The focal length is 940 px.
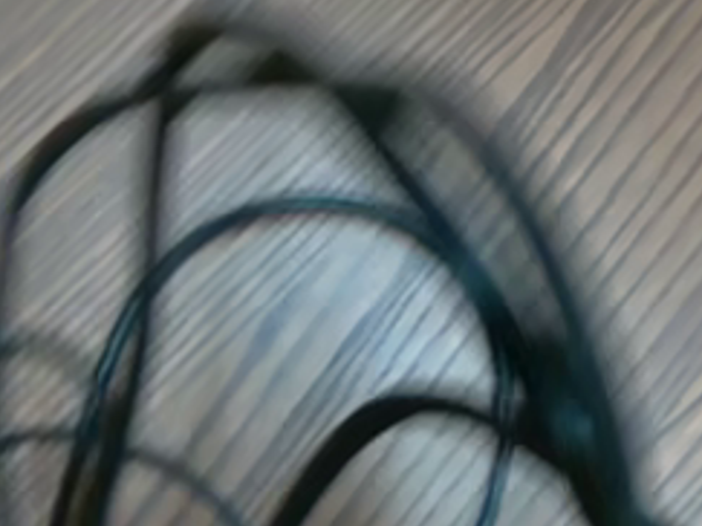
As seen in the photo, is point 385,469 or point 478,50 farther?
point 478,50

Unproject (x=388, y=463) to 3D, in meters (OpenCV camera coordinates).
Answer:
(0.013, 0.065, 0.303)

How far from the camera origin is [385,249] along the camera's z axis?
0.316m

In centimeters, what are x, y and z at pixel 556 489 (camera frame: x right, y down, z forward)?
(6.7, 7.4, 30.0)

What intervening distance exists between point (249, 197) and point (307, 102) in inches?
1.52

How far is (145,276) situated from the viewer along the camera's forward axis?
31.6 cm

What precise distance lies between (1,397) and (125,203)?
0.072 meters

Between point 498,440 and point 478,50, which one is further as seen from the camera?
point 478,50

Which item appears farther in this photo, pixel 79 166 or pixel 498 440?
pixel 79 166

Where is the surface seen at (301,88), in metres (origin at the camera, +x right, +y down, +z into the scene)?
(-0.016, -0.060, 0.328)

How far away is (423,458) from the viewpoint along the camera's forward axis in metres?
0.302

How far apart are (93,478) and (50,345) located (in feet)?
0.146

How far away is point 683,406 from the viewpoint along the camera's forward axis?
30.4 cm

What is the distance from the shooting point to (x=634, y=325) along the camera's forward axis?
0.310 metres

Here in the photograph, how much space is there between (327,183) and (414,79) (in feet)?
0.158

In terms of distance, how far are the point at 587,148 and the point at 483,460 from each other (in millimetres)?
113

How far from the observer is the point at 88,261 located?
0.317 metres

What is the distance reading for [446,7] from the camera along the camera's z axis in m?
0.334

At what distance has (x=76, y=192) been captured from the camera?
0.322 m

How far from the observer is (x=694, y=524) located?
0.296 metres

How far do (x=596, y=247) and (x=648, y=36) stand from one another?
0.269 ft
